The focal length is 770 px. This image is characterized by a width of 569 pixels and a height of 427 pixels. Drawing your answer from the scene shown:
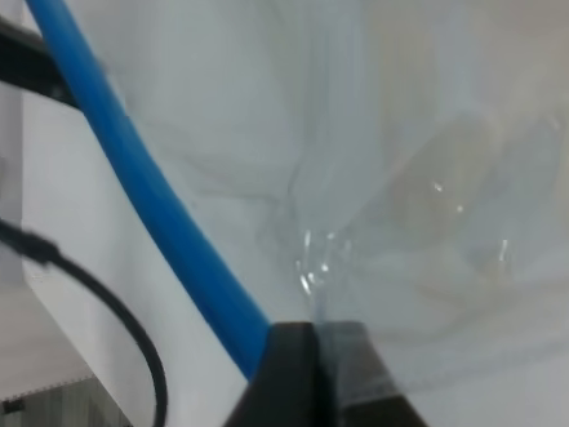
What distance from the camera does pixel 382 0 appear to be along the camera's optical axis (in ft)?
1.130

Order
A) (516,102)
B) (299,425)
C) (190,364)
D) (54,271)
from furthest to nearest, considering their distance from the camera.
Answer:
(54,271)
(190,364)
(516,102)
(299,425)

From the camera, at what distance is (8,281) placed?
2.958ft

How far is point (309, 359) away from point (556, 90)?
21.3cm

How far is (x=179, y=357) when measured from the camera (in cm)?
55.5

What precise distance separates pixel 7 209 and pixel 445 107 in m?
0.589

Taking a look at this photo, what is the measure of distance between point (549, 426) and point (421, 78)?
148 mm

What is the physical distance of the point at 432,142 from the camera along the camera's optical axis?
32.8 centimetres

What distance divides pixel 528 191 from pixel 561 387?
0.078 m

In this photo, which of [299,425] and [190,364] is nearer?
[299,425]

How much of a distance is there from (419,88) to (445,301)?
0.301 feet

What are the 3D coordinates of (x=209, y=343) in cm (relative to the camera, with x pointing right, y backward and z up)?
(-4.9, -51.7, -8.6)

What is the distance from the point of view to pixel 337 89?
0.376 m

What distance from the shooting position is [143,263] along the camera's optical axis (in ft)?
1.901

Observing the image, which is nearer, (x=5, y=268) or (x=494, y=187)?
(x=494, y=187)

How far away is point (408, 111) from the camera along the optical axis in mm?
338

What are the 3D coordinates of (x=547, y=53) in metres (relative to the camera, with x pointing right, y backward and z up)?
(0.096, -0.283, 0.058)

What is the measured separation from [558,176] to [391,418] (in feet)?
0.671

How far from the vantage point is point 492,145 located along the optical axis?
303 mm

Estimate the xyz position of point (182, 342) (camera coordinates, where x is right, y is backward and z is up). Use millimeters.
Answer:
(-71, -548, -90)

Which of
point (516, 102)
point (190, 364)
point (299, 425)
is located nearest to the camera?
point (299, 425)

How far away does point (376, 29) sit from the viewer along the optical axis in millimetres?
349

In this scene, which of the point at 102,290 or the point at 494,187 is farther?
the point at 102,290
